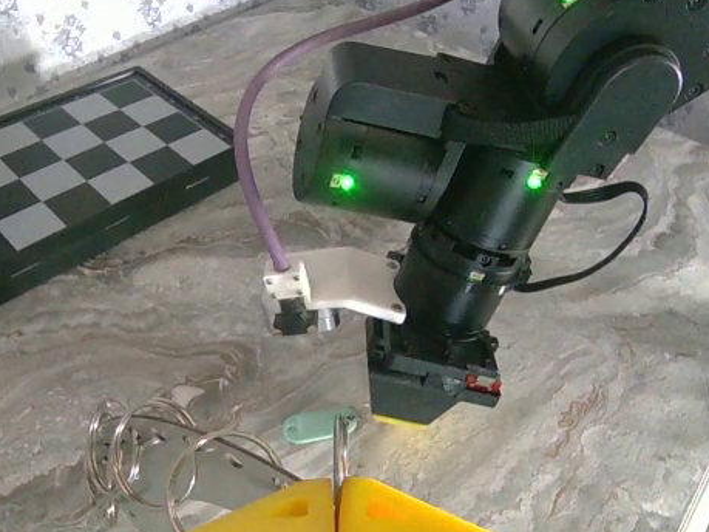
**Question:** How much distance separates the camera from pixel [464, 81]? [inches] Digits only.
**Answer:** 10.5

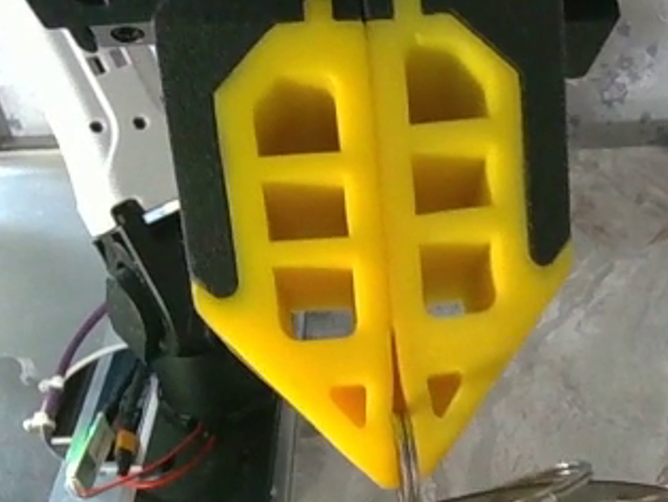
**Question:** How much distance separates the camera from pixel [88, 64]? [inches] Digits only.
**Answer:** 15.2

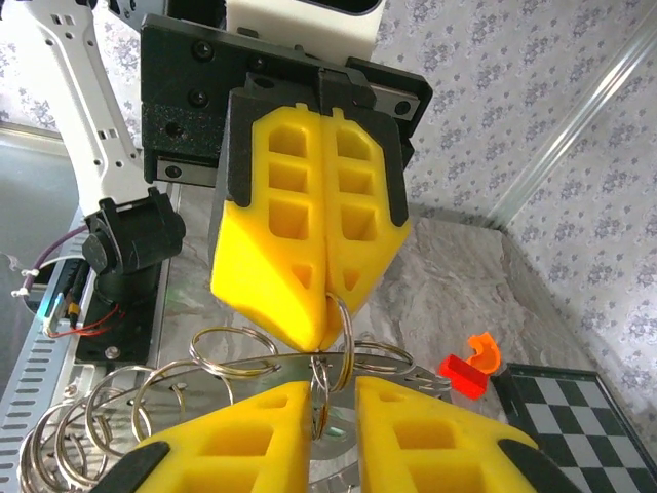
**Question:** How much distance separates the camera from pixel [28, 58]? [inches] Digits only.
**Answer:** 15.2

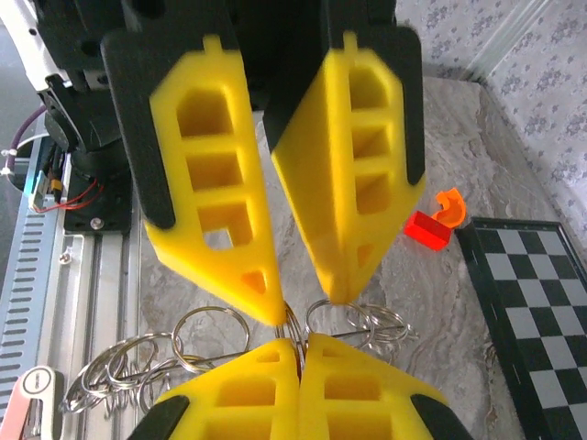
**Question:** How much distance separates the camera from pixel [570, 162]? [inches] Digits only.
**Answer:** 26.0

